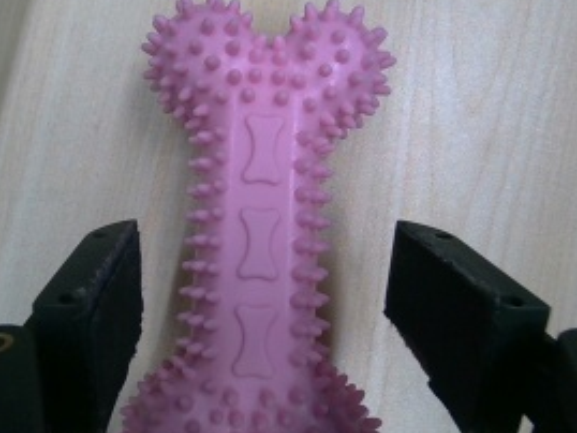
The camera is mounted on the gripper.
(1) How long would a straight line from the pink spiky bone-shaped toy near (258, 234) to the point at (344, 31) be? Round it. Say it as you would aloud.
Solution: Two inches.
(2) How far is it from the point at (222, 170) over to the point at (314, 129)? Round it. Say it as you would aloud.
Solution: One inch.
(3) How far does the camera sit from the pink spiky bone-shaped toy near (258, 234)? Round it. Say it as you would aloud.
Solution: Four inches.
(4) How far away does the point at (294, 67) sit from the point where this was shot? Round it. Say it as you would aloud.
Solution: Four inches.
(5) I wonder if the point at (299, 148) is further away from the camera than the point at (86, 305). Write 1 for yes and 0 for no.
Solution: 1
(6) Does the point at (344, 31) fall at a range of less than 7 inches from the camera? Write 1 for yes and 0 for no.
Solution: 1
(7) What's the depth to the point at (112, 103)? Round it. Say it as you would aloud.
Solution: Five inches.
